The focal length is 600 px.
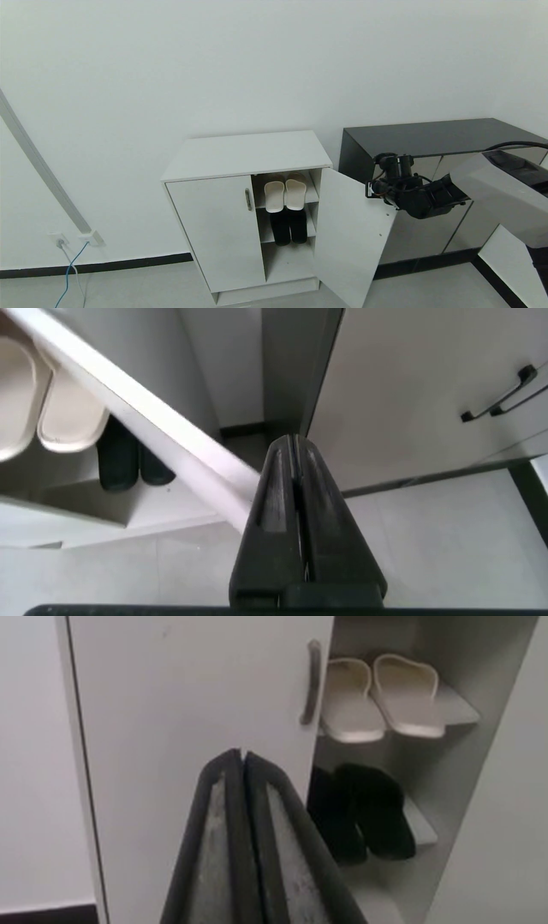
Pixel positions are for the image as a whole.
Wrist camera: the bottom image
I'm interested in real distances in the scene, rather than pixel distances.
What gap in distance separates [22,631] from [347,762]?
61.5 cm

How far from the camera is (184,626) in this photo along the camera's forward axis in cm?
59.3

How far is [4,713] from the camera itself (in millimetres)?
921

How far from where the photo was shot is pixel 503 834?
888 mm

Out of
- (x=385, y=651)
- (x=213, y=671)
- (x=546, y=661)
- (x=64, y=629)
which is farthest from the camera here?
(x=385, y=651)

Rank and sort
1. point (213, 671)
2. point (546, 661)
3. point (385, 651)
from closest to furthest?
point (213, 671), point (546, 661), point (385, 651)

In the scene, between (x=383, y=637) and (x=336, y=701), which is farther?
(x=383, y=637)

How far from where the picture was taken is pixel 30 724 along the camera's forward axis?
3.100ft

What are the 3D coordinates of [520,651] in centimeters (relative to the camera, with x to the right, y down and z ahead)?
(29.6, -14.4, 77.8)

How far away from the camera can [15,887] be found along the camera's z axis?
1141 mm

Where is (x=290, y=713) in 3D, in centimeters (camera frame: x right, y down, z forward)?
(1.7, -6.5, 69.5)

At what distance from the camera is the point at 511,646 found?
79.8cm

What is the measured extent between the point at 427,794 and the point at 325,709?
31.3 centimetres

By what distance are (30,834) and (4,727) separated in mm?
240

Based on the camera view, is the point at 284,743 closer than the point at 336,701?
Yes

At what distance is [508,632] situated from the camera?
0.80 meters

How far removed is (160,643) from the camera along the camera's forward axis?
59.5cm

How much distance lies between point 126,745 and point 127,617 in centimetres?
14.9

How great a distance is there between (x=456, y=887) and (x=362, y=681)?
14.25 inches

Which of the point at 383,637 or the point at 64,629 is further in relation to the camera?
the point at 383,637

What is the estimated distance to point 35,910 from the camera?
118.3cm

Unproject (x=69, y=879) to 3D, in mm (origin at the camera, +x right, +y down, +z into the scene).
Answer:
(-420, 226, 1169)

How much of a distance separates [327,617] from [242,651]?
0.310 feet
